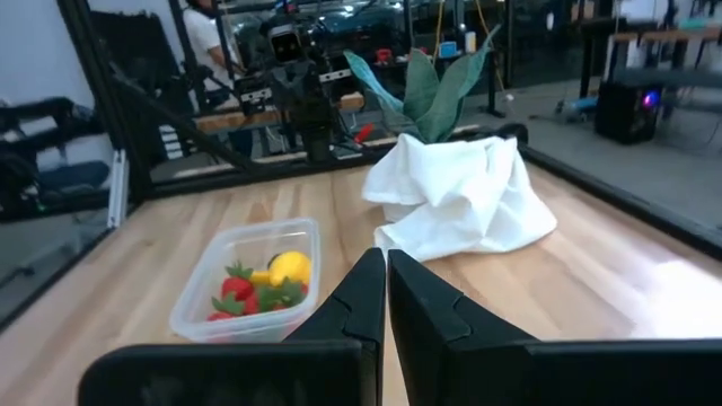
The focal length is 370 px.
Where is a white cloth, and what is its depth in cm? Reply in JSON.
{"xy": [452, 191], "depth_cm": 39.7}
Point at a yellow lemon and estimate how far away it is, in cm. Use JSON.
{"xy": [289, 266], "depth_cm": 35.4}
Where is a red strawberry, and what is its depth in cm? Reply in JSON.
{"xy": [239, 287], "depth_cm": 35.7}
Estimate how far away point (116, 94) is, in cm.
64.7
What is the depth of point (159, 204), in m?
0.69
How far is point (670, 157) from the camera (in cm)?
256.7
